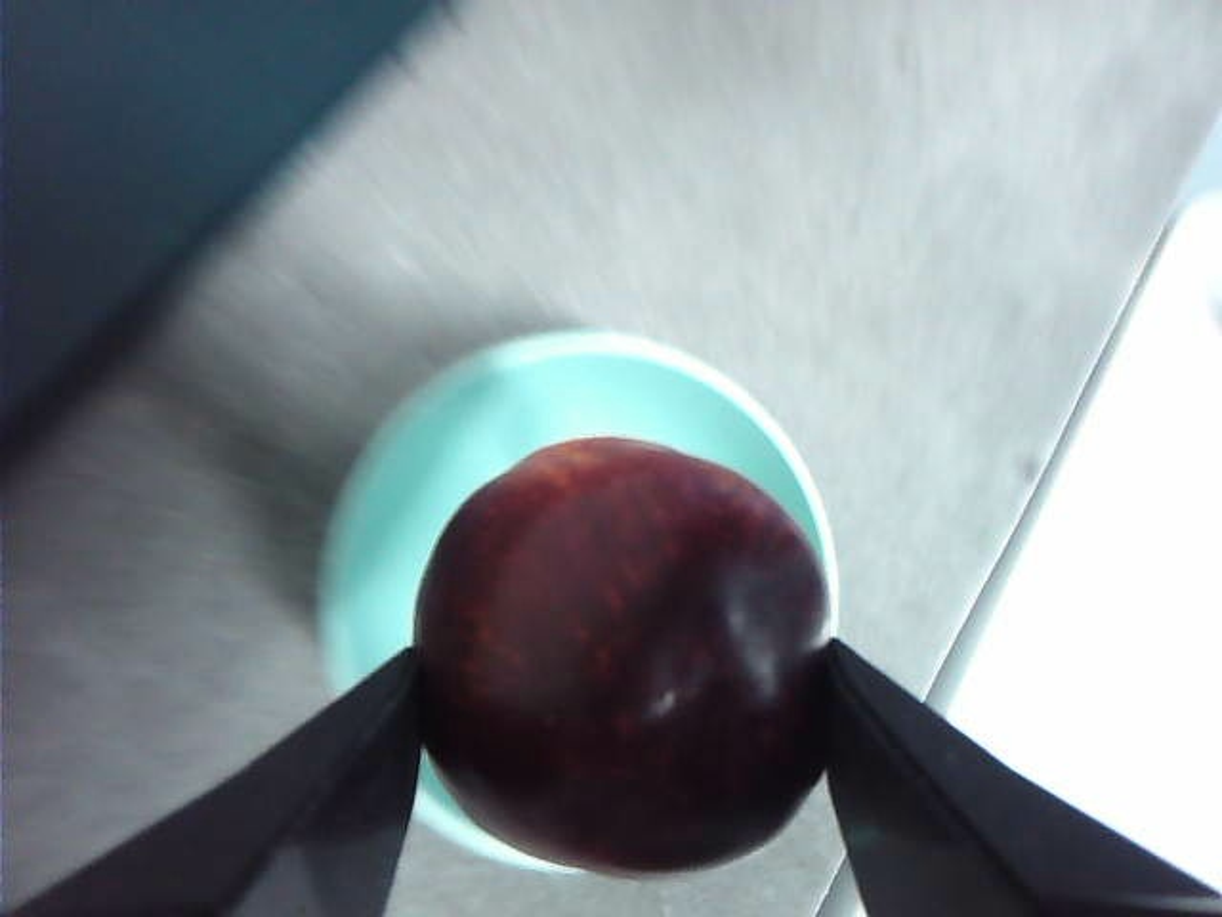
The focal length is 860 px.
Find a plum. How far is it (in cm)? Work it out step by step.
Location: (627, 656)
Edges: (609, 871), (630, 440)
Size in the image = √((630 - 609)² + (871 - 440)²) = 432 px
Real size ≈ 5.2 cm
Depth = focal length · real size / size in the image = 860 · 5.2 / 432 = 10.4 cm
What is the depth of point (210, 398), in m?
0.238
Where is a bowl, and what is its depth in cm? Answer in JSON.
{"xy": [384, 516], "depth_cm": 20.8}
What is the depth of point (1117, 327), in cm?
33.5
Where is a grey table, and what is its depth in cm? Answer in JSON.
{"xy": [802, 209], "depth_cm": 30.0}
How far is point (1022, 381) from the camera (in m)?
0.313
